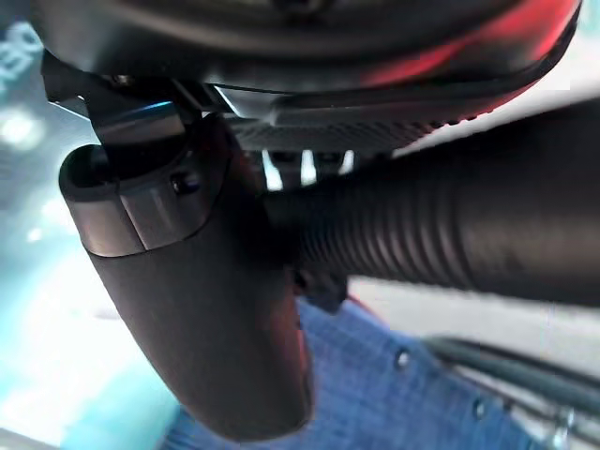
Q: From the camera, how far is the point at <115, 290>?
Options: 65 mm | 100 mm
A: 65 mm
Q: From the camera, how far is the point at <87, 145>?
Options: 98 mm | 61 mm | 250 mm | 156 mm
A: 61 mm
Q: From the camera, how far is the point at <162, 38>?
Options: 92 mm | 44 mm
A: 44 mm
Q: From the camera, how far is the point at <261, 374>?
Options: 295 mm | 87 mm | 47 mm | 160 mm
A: 87 mm
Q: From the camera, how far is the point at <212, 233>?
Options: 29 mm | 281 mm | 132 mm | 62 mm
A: 62 mm
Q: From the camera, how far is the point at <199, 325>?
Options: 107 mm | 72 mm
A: 72 mm
